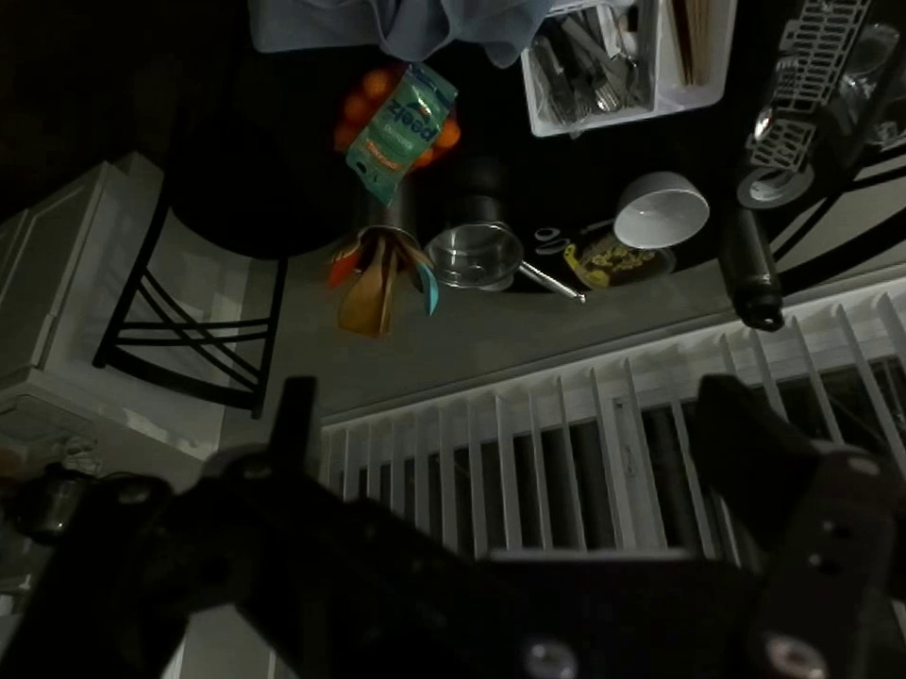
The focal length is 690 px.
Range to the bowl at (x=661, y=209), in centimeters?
130.1cm
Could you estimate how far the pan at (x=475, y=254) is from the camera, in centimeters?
148.1cm
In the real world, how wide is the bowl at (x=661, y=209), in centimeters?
17.3cm
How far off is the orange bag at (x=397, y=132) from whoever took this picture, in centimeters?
119.1cm
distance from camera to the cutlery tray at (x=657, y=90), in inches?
41.7in
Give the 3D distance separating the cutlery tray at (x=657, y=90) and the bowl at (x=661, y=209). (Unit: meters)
0.296m
